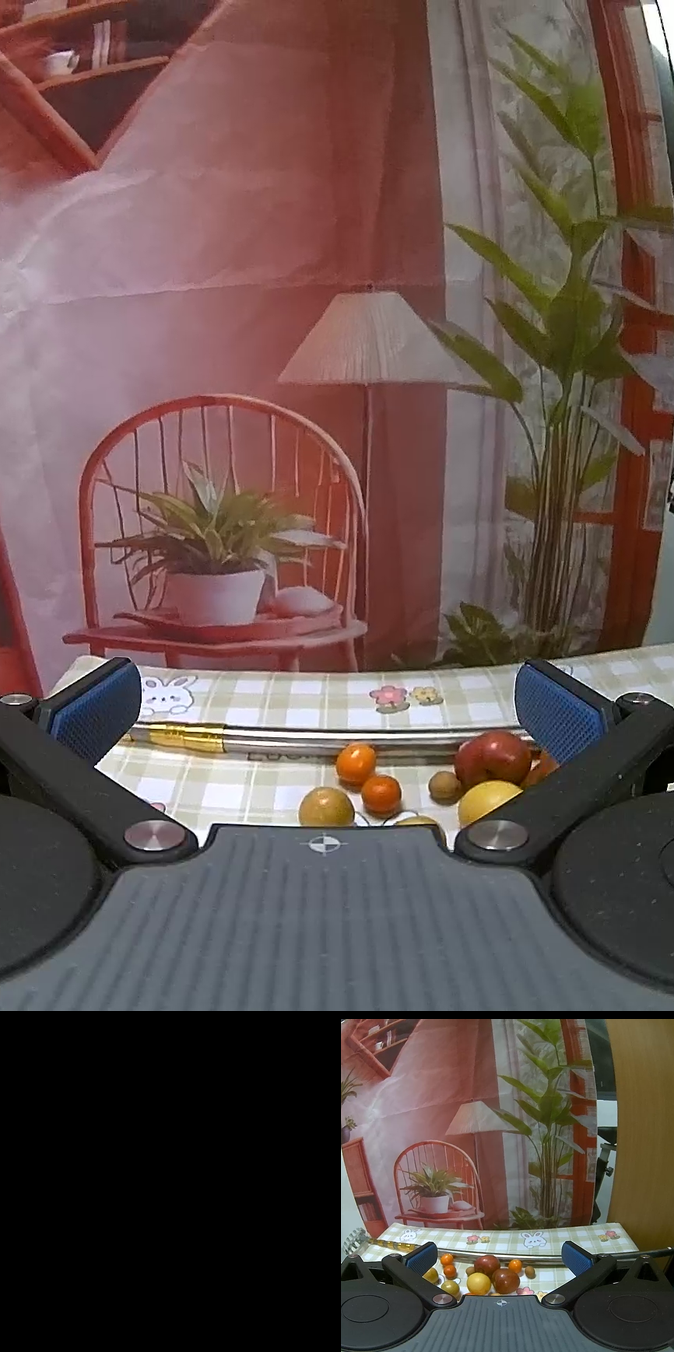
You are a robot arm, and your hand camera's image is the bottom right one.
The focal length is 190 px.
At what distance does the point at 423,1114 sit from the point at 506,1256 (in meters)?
0.63

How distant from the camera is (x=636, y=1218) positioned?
541 millimetres

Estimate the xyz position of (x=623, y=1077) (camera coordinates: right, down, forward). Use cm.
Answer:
(40.0, -37.8, 49.2)

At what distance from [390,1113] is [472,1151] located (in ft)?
1.39

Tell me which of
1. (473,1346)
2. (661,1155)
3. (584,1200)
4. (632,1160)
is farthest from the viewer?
(584,1200)

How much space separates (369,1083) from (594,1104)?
1.00 metres

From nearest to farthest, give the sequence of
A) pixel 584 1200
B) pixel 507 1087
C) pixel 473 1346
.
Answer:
1. pixel 473 1346
2. pixel 507 1087
3. pixel 584 1200

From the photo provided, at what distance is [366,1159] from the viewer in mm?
757

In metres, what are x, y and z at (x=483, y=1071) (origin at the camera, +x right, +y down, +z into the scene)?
(-0.087, -0.444, 0.648)

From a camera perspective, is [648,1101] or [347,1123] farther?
[347,1123]

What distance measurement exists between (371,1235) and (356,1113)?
2.339ft

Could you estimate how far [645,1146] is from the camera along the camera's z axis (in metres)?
0.47

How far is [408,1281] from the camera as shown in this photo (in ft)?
0.20

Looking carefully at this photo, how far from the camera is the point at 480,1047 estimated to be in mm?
611

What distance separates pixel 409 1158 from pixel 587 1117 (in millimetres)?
776

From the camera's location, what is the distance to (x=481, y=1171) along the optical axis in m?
0.79

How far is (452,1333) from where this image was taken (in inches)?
1.54

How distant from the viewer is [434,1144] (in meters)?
0.75

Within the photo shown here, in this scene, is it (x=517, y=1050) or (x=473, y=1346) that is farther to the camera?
(x=517, y=1050)

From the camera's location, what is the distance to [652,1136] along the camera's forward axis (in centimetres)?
44.0

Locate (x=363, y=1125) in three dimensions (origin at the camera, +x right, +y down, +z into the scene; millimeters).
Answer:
(-689, -305, 699)

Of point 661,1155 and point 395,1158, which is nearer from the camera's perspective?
point 661,1155

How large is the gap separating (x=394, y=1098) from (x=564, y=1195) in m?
0.87
